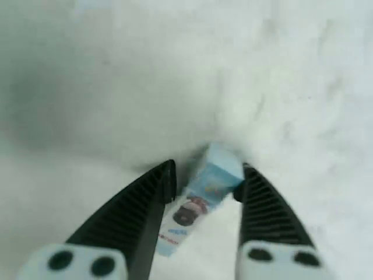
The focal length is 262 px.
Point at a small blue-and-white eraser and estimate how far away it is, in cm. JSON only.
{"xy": [201, 192], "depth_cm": 12.9}
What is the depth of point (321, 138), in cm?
14.5
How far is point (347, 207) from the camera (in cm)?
16.8
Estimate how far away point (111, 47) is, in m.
0.121
